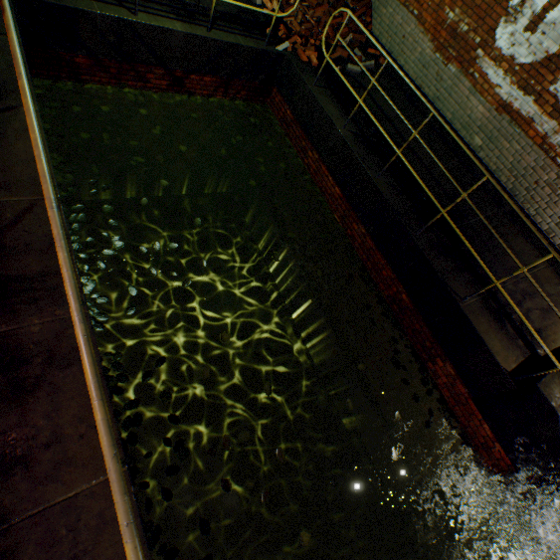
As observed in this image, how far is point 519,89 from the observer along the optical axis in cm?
552

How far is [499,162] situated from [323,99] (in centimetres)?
354

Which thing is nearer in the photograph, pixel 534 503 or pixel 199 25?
pixel 534 503

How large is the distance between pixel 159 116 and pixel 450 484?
29.7ft

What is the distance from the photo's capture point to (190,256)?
9164mm

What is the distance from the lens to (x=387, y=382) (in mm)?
6363

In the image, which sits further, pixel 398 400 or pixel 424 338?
pixel 398 400

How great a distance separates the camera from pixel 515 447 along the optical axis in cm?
455

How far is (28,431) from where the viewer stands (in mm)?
2142

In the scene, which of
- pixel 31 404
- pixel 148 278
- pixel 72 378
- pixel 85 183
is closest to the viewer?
pixel 31 404

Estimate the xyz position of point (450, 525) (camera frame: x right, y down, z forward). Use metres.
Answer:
(3.18, 4.60, 6.08)

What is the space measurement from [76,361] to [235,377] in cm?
588

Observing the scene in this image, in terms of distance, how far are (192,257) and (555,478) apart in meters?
8.52

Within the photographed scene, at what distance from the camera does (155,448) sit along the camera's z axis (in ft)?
20.9

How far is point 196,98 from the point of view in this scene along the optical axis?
6646 millimetres

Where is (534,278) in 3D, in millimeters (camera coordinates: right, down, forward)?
(4369, -37, 5535)

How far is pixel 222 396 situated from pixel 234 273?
335cm

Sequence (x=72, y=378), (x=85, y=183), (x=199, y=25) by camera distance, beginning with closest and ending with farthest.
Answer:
(x=72, y=378)
(x=199, y=25)
(x=85, y=183)

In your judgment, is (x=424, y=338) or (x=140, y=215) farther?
(x=140, y=215)

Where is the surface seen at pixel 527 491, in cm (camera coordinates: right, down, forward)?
(352, 302, 463)

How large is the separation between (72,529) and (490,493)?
5827 millimetres

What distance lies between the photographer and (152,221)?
28.8ft

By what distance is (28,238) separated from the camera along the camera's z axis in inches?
108
